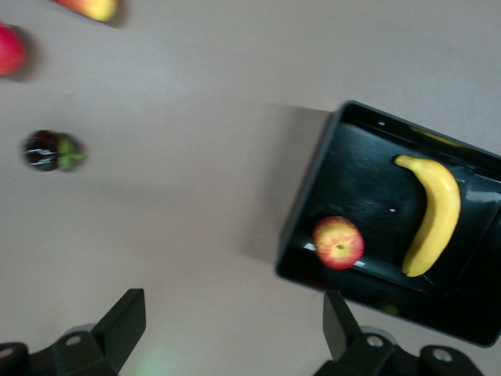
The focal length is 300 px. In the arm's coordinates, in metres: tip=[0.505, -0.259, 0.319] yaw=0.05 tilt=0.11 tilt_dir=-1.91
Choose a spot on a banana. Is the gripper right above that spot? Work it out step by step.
Banana: at (432, 238)
Where the gripper would land: (255, 191)
Error right in the picture ≈ 0.260 m
Error up in the picture ≈ -0.066 m
Picture right, in the arm's axes = (cos(yaw), sin(yaw)) = (cos(0.05), sin(0.05)) = (0.999, 0.050)
Picture up, in the arm's axes = (-sin(yaw), cos(yaw)) = (-0.050, 0.999)
Move = error right × picture right + error up × picture up = 0.260 × (0.999, 0.050) + (-0.066) × (-0.050, 0.999) = (0.263, -0.053) m
Goal = tip + move = (0.505, -0.259) + (0.263, -0.053) = (0.768, -0.312) m
Length of the move = √(0.263² + (-0.053)²) = 0.268 m
Lined up (within 0.02 m)? 0.268 ≥ 0.02, so no
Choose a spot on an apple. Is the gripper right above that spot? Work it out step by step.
Apple: at (338, 240)
Where the gripper would land: (255, 191)
Error right in the picture ≈ 0.117 m
Error up in the picture ≈ -0.059 m
Picture right, in the arm's axes = (cos(yaw), sin(yaw)) = (cos(0.05), sin(0.05)) = (0.999, 0.050)
Picture up, in the arm's axes = (-sin(yaw), cos(yaw)) = (-0.050, 0.999)
Move = error right × picture right + error up × picture up = 0.117 × (0.999, 0.050) + (-0.059) × (-0.050, 0.999) = (0.120, -0.053) m
Goal = tip + move = (0.505, -0.259) + (0.120, -0.053) = (0.625, -0.312) m
Length of the move = √(0.120² + (-0.053)²) = 0.131 m
Lined up (within 0.02 m)? 0.131 ≥ 0.02, so no
